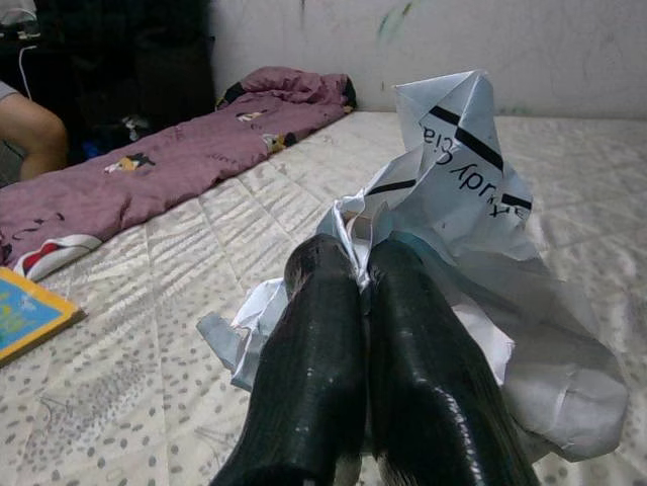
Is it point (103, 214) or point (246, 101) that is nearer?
point (103, 214)

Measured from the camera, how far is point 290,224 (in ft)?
2.097

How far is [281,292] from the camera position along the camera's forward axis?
102 mm

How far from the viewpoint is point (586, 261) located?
0.496 metres

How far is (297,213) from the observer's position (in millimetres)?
673

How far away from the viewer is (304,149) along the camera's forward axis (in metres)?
1.002

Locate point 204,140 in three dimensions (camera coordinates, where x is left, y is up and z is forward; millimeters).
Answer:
(289, 250, 1023)

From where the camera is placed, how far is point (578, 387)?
9.6 centimetres

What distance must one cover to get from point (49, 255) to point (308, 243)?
0.592 metres

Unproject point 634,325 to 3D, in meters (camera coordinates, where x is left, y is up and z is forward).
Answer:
(-0.300, -0.080, 0.393)

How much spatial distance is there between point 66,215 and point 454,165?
713mm

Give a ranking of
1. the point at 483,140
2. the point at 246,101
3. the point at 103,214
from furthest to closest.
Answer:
the point at 246,101 > the point at 103,214 > the point at 483,140

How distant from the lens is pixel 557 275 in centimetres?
47.3

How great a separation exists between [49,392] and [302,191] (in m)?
0.498

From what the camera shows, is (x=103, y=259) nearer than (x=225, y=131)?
Yes

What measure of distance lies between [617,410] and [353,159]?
0.841 meters

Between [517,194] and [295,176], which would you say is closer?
[517,194]

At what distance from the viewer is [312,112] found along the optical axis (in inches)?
47.83

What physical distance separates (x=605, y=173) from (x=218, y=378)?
76.0 cm

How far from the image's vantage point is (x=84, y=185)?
811 mm

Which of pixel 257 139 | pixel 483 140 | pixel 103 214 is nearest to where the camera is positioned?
pixel 483 140

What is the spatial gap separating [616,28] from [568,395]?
4.241 ft

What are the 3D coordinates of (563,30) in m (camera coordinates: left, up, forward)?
(-0.641, 0.555, 1.080)
